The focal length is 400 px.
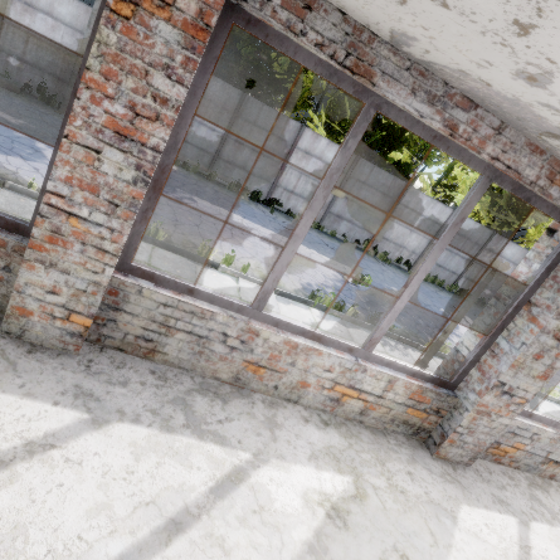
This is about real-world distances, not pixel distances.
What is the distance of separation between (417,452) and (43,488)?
3.75 metres

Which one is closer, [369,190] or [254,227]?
[254,227]

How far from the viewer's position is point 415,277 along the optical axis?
392cm

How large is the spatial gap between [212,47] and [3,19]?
16.2 m

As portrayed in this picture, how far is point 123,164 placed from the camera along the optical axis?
2.68 meters

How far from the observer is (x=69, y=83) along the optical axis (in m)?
13.9

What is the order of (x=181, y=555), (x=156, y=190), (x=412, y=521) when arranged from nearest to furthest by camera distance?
(x=181, y=555) < (x=156, y=190) < (x=412, y=521)

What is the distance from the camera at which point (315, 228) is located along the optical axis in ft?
61.1

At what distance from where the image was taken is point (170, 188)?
12972 millimetres

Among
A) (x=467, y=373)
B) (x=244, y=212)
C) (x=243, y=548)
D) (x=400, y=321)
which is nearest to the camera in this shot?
(x=243, y=548)

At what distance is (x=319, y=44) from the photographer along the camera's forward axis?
2.73 meters

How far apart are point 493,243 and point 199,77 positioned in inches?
879

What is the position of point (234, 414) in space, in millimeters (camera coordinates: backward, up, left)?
(-3664, -1198, 411)

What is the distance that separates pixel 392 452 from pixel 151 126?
12.8ft

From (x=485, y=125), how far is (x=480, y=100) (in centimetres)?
28

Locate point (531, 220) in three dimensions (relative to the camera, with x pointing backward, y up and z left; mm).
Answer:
(-22301, 3288, -13748)

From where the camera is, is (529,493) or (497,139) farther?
(529,493)

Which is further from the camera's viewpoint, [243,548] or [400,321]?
[400,321]

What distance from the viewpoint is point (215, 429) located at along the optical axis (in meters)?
3.40

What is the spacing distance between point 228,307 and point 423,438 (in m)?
2.91

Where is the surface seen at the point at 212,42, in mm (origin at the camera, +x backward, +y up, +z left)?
(-2707, 1656, 475)

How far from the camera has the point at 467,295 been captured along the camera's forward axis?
2284 cm

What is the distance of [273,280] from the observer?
3.66 metres
